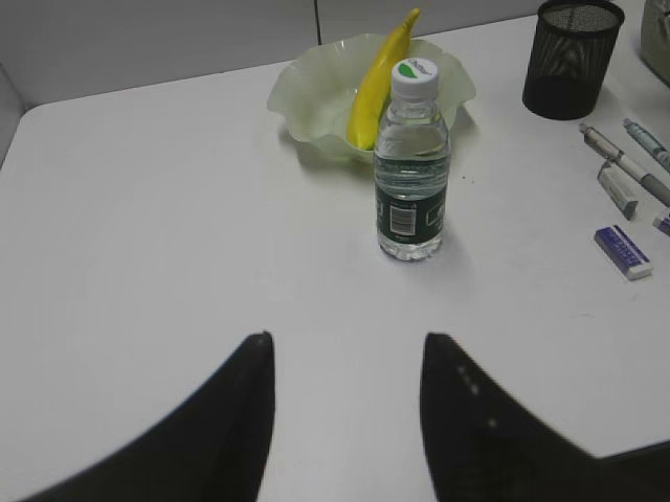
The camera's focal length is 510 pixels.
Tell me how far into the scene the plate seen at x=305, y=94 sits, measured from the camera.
Around 0.594m.
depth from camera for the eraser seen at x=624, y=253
Around 0.425m.
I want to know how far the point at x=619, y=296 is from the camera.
Around 0.411m.
